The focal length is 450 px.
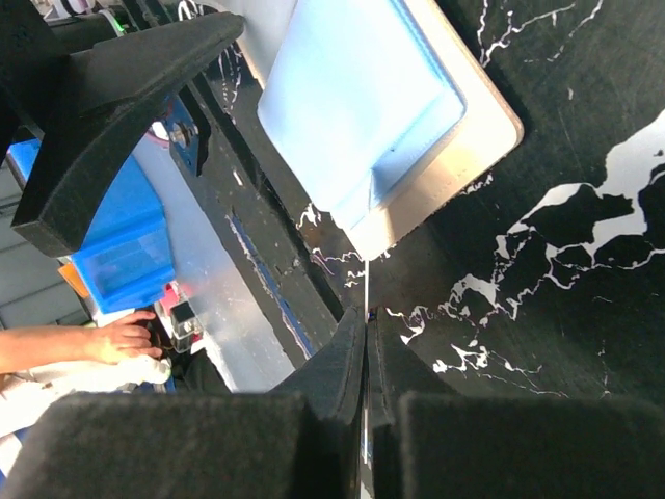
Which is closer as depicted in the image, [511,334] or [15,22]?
[511,334]

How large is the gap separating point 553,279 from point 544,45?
63mm

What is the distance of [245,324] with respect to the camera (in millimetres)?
469

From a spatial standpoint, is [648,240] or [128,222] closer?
[648,240]

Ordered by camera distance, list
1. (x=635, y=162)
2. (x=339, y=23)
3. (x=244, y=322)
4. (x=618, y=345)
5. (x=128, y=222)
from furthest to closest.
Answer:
1. (x=128, y=222)
2. (x=244, y=322)
3. (x=339, y=23)
4. (x=618, y=345)
5. (x=635, y=162)

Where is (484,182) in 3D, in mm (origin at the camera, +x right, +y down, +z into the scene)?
(46, -20, 131)

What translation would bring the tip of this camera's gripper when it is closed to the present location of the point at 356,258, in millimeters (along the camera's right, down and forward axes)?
(0, -16, 68)

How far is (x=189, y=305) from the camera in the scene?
75.7cm

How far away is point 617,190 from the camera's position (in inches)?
3.89

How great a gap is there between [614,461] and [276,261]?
0.301m

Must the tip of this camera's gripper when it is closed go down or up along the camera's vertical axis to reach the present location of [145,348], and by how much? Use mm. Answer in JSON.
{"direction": "down", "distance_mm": 185}

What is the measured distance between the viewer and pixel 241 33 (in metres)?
0.202

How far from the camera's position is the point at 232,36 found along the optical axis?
0.653ft

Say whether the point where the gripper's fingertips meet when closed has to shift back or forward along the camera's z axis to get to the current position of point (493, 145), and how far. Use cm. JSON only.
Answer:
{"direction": "back", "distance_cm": 3.3}

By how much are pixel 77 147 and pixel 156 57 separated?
5.1 cm

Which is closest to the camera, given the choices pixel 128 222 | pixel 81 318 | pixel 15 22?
pixel 15 22

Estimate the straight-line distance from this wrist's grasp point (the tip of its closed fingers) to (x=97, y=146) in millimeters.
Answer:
117

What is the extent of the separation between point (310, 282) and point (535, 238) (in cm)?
18.1

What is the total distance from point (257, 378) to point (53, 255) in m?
0.405

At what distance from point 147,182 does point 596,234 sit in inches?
21.74

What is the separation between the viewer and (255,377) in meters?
0.557

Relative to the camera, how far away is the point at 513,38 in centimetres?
10.5

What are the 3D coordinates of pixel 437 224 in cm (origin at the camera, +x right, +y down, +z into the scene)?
(3.8, -0.9, 15.7)

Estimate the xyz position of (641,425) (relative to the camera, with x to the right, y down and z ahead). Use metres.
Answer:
(0.022, 0.013, 0.030)

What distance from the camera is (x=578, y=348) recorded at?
0.127 metres

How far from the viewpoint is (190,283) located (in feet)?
2.110

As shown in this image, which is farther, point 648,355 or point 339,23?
point 339,23
